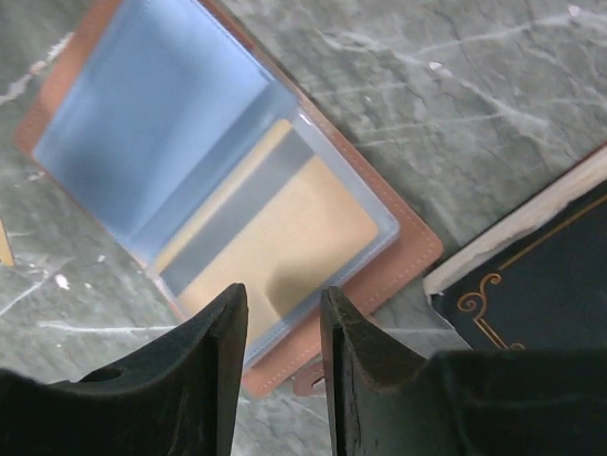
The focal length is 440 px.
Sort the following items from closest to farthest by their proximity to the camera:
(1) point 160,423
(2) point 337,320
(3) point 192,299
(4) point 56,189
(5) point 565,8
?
1. (1) point 160,423
2. (2) point 337,320
3. (5) point 565,8
4. (3) point 192,299
5. (4) point 56,189

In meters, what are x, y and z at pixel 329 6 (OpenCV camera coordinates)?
(0.009, -0.077, 0.152)

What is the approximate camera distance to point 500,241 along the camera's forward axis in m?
0.140

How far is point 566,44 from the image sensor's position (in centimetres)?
13.8

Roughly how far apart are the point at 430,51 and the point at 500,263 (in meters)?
0.074

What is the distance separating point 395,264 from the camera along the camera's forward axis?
152 mm

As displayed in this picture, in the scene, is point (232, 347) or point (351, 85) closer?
point (232, 347)

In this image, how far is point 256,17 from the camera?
6.27 inches

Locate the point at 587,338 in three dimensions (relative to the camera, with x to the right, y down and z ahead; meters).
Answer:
(0.094, 0.036, 0.142)

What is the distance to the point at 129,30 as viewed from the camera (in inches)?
6.36

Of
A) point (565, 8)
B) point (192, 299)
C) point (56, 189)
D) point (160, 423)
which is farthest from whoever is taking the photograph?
point (56, 189)

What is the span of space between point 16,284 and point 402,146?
204 millimetres

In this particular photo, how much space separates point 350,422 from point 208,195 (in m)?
0.112

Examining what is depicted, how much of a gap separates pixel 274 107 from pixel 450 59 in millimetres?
62

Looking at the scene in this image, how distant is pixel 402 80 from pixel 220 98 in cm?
6.5

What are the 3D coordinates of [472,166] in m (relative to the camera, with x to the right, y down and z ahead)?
(0.059, -0.022, 0.153)

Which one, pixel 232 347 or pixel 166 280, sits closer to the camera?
pixel 232 347

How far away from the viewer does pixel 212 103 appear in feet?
0.524

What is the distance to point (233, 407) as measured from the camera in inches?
4.91

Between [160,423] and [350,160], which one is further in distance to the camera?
[350,160]

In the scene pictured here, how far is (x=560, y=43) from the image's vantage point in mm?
138

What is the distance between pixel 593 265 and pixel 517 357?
0.124 metres

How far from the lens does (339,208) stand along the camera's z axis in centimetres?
14.3
